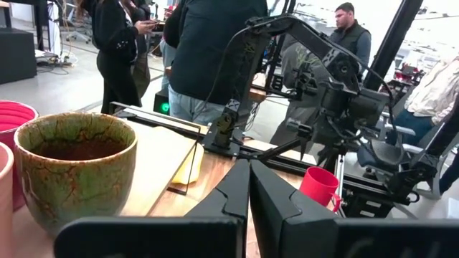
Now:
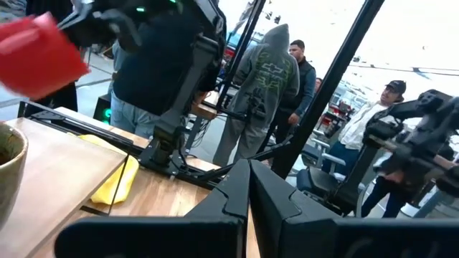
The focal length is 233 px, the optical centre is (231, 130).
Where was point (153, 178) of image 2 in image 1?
[218, 160]
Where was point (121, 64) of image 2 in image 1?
[172, 60]
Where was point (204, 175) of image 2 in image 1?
[262, 155]
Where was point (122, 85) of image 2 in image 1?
[178, 79]
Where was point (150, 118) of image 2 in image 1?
[206, 106]
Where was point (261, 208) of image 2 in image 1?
on the gripper
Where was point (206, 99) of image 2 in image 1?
[253, 82]
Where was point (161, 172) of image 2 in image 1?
[223, 154]
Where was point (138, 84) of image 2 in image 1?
[191, 76]
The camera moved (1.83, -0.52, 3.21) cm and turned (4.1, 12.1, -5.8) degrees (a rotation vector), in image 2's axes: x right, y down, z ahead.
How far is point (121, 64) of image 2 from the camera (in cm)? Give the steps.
In image 1: (172, 60)
Lens distortion: small
With the camera's turn undone = (172, 60) rotated by (-4.1, -12.1, 5.8) degrees = (125, 65)
Disparity in x = 125 − 121 = 4 px, too small to triangulate
Estimated depth ≈ 108.1 cm
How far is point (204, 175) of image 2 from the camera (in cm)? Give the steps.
In image 1: (262, 155)
Lens distortion: small
With the camera's turn undone = (262, 155) rotated by (-4.1, -12.1, 5.8) degrees = (209, 172)
Disparity in x = 209 − 204 = 5 px, too small to triangulate
Estimated depth ≈ 75.6 cm
